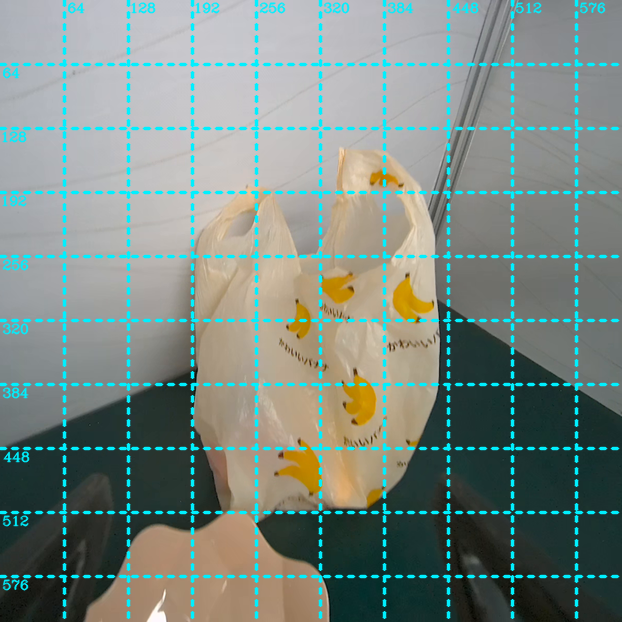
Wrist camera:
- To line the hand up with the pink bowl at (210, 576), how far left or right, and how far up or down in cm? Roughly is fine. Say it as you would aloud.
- Left: six centimetres, then down: thirty-two centimetres
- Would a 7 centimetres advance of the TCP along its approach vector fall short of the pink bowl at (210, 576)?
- Yep
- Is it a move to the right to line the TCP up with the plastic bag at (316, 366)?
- Yep
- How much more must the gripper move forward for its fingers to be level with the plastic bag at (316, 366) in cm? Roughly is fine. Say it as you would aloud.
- Twenty-seven centimetres
